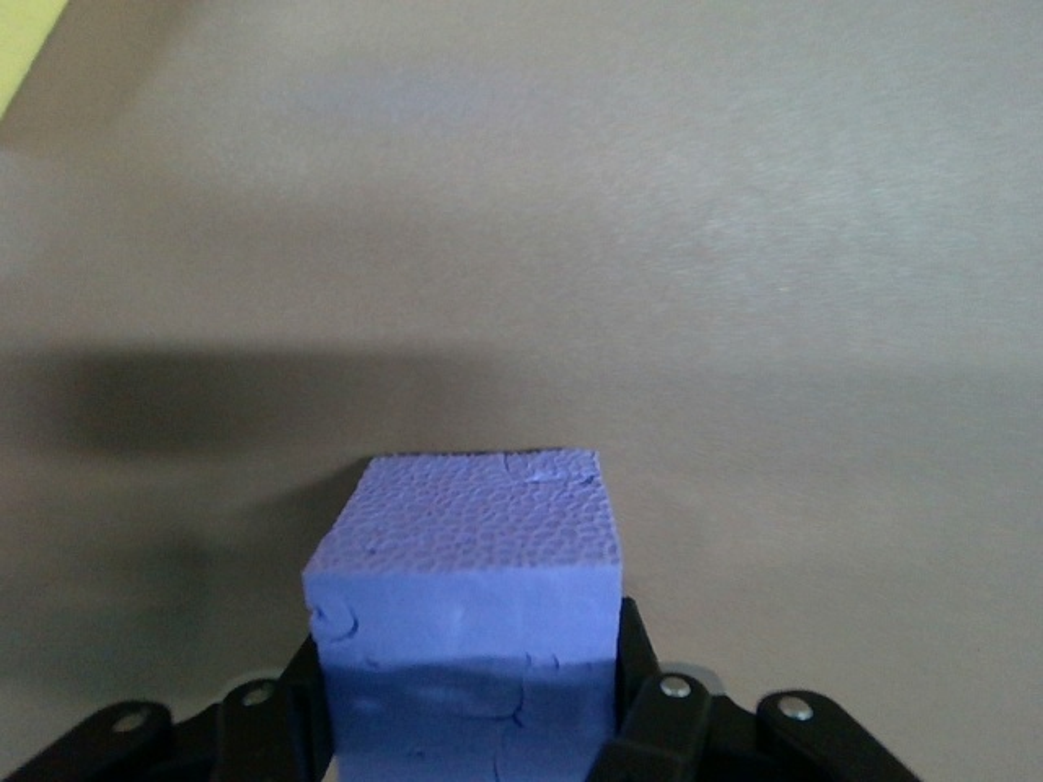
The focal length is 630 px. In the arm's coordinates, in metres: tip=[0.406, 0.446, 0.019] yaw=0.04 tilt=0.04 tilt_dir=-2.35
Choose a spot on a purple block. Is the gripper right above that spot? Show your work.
Purple block: at (465, 579)
Going straight down, the gripper lands at: (484, 623)
Offset right in the image ~ 0.001 m
Offset up in the image ~ 0.031 m
Image right, in the arm's axes = (cos(yaw), sin(yaw)) = (cos(0.04), sin(0.04)) = (0.999, 0.040)
Image up, in the arm's axes = (-sin(yaw), cos(yaw)) = (-0.040, 0.999)
Move = offset right * image right + offset up * image up = 0.001 * (0.999, 0.040) + 0.031 * (-0.040, 0.999) = (0.000, 0.031) m
Target = tip + move = (0.406, 0.446) + (0.000, 0.031) = (0.406, 0.477) m
Length of the move = sqrt(0.000**2 + 0.031**2) = 0.031 m
Lined up (within 0.02 m)? 0.031 >= 0.02, so no
